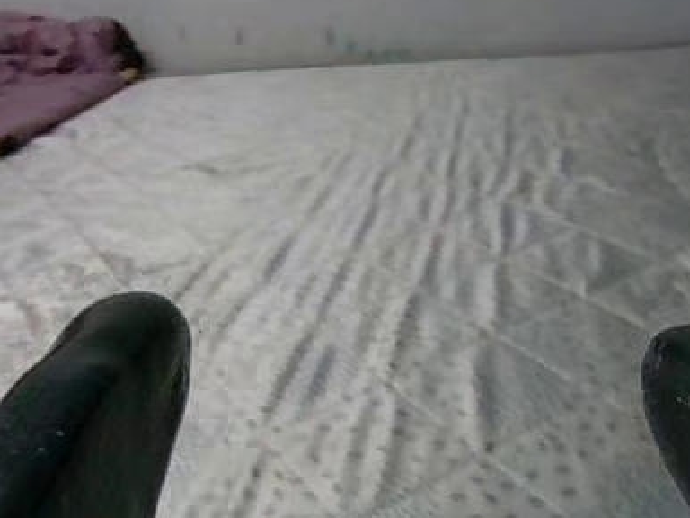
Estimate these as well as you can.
the point at (x=53, y=430) distance to camera	6.6 cm
the point at (x=329, y=472) ↔ the point at (x=574, y=437) distance	15.6 cm
estimated depth of the point at (x=315, y=392)	52.4 cm
distance between the point at (x=622, y=125) and the point at (x=315, y=392)	65.6 cm
camera-nearest of the point at (x=622, y=125) and the point at (x=574, y=437)	the point at (x=574, y=437)
the point at (x=681, y=133) z distance from camera	92.2 cm
